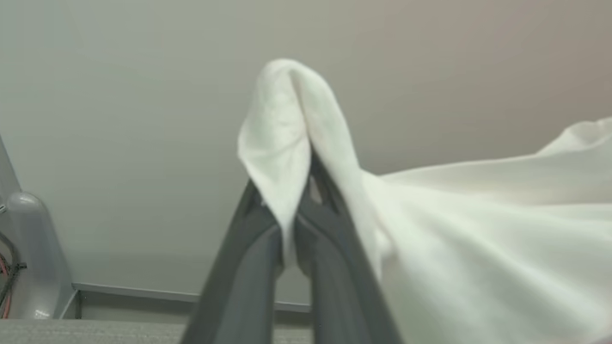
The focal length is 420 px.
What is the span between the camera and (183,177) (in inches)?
15.84

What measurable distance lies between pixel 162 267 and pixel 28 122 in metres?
0.224

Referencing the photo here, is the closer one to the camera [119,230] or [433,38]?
[433,38]

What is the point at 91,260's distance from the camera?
499 millimetres

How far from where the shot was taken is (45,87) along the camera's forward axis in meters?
0.336

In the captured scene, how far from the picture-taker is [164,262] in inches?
19.37

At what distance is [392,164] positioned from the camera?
1.271 ft

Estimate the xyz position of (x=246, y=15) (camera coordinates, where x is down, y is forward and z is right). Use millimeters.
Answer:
(-114, 293, -44)

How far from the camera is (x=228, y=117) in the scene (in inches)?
13.94

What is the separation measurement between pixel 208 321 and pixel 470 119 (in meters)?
0.336

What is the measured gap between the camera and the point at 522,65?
12.66 inches

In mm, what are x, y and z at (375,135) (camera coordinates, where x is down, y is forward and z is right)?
(-32, 366, 59)

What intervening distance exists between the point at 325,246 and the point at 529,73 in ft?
1.033

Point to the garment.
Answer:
(523, 259)

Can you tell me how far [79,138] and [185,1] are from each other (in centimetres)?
17.7

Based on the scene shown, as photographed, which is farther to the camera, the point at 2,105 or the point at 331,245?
the point at 2,105

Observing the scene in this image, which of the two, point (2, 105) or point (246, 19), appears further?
point (2, 105)

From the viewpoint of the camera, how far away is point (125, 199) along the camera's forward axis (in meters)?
0.424
